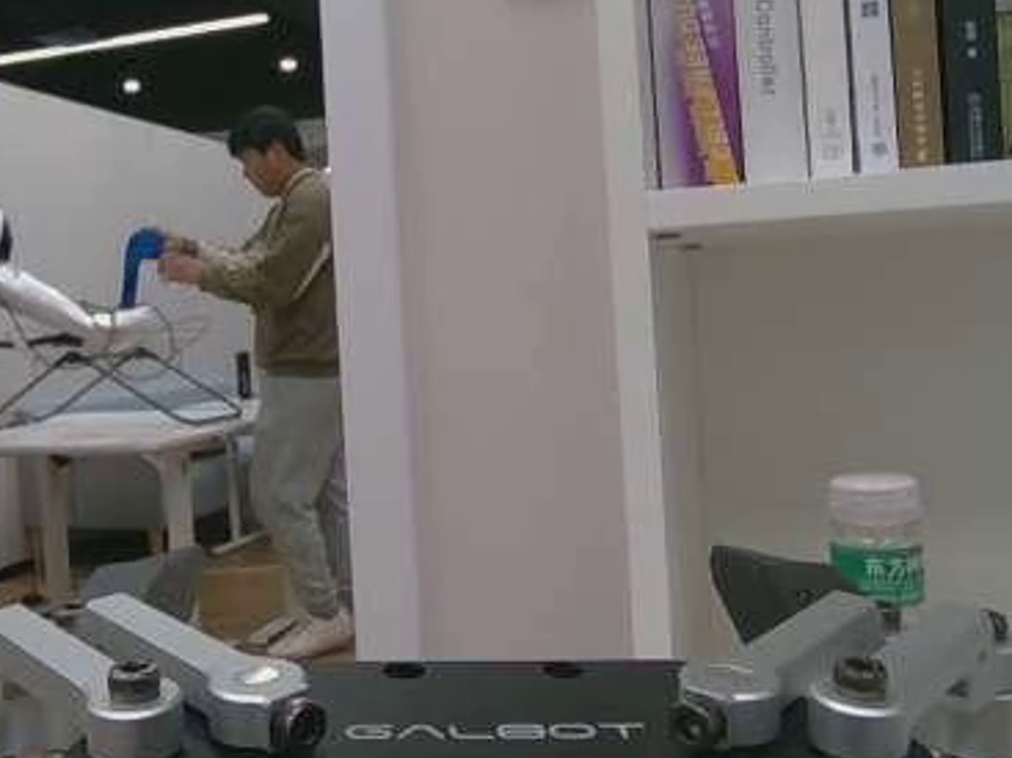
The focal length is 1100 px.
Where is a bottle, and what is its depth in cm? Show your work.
Position in the image: (875, 508)
Endpoints: (831, 551), (922, 551)
Apparent size = 922 - 831 = 91 px
Actual size ≈ 4.0 cm
Distance from the camera = focal length × actual size / apparent size = 1100 × 4.0 / 91 = 48.4 cm
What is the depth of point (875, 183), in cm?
47.4
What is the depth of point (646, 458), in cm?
50.8
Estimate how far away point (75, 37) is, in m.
7.22
